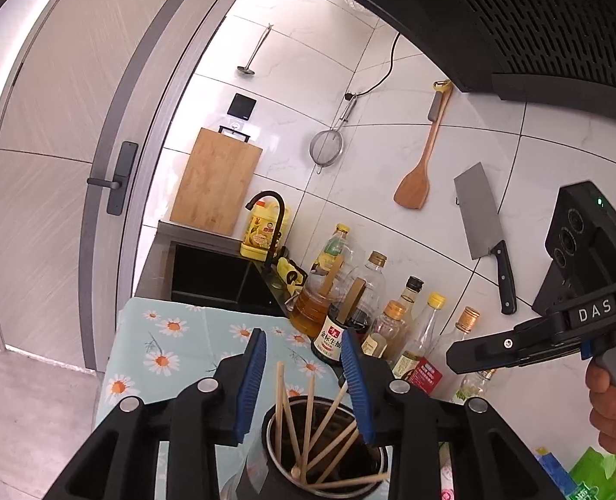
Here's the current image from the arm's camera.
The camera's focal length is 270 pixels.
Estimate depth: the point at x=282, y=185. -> 105.6 cm
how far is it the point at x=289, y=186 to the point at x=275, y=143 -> 18.7 cm
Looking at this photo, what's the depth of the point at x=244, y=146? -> 92.3 cm
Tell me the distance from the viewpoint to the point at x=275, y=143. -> 98.0 cm
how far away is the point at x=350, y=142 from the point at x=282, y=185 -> 32.9 cm
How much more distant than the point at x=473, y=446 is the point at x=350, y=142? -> 83.4 cm
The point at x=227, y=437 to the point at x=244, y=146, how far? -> 99.1 cm
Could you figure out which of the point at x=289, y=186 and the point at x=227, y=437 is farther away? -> the point at x=289, y=186
